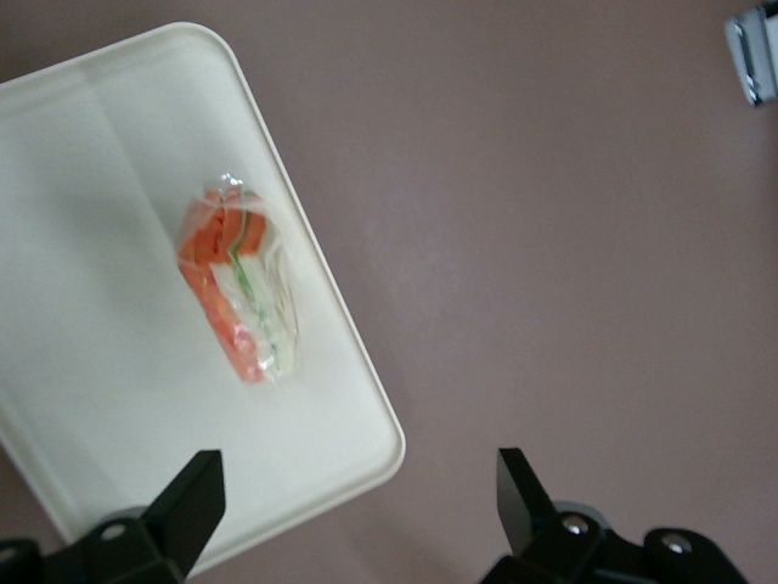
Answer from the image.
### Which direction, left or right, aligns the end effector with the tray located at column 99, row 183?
left

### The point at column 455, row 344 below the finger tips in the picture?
no

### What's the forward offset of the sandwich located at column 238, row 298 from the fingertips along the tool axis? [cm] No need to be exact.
15 centimeters

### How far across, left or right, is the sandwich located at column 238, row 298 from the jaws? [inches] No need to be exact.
left: 4 inches

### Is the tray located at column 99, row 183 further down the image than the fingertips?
no

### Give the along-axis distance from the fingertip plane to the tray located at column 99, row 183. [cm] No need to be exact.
19 centimeters

